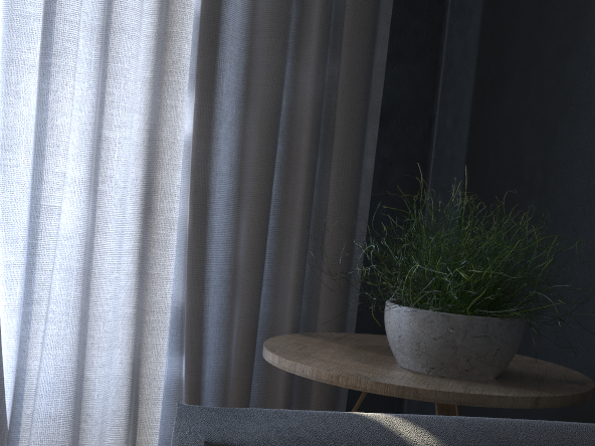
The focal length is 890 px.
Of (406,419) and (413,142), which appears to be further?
(413,142)

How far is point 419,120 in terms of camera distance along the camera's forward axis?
2510 millimetres

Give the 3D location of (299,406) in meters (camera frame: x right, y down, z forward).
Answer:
(0.00, 0.47, 2.27)

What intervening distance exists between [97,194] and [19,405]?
20.2 inches

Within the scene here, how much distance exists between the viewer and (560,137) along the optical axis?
1950mm

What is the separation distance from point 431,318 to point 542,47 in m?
0.90

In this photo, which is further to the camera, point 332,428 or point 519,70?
point 519,70

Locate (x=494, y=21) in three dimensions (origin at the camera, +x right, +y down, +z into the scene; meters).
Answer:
(0.49, -0.50, 2.27)

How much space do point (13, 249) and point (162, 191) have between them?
0.36 m

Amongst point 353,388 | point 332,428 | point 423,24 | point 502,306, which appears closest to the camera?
point 332,428

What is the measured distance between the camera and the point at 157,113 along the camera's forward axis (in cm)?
209

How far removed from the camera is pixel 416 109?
2.51 metres

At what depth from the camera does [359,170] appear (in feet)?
7.37

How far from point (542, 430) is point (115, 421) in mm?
1227

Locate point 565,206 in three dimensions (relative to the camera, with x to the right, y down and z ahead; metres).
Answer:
(0.57, -0.03, 1.91)

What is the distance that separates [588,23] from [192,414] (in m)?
1.26

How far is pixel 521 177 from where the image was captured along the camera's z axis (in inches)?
81.9

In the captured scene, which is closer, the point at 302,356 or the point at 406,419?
the point at 406,419

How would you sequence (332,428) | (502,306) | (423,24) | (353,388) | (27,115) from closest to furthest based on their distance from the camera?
(332,428)
(353,388)
(502,306)
(27,115)
(423,24)

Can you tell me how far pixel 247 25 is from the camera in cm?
218

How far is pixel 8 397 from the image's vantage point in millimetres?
2034

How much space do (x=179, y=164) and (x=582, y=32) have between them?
93cm

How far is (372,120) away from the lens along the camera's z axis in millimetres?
2289
